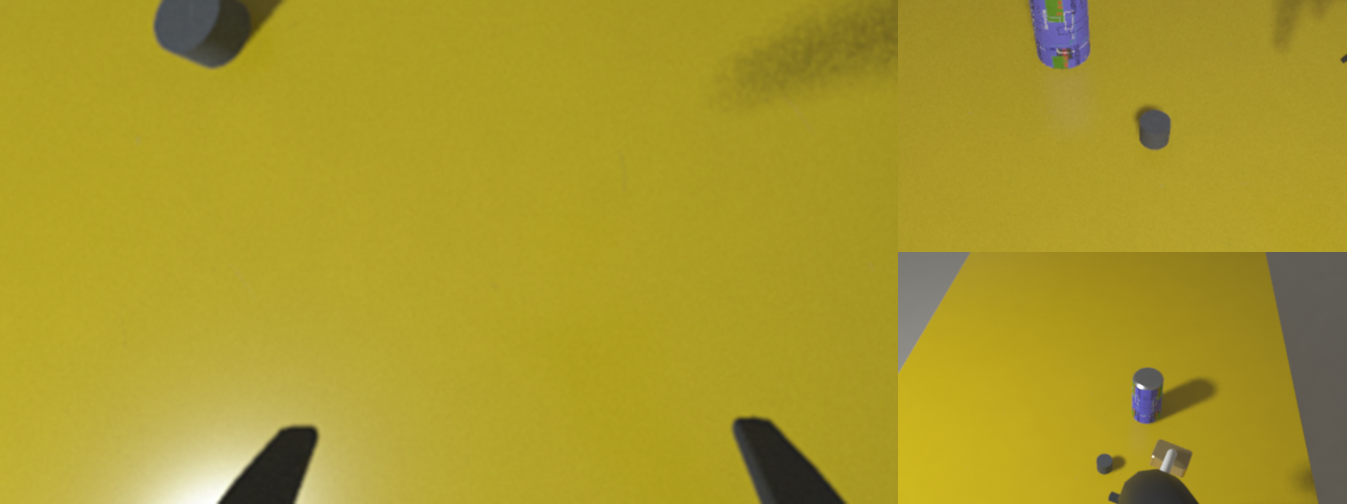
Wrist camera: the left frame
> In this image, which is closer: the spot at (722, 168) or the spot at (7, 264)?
The spot at (722, 168).
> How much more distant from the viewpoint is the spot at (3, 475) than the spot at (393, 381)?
53 mm.
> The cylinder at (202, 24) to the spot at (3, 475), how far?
287 mm.
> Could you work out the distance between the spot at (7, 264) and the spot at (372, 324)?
219 mm.
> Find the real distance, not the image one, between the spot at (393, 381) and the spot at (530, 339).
57 mm.
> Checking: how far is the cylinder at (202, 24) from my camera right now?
230 mm.
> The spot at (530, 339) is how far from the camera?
234 mm.
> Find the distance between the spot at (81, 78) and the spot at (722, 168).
300 mm.
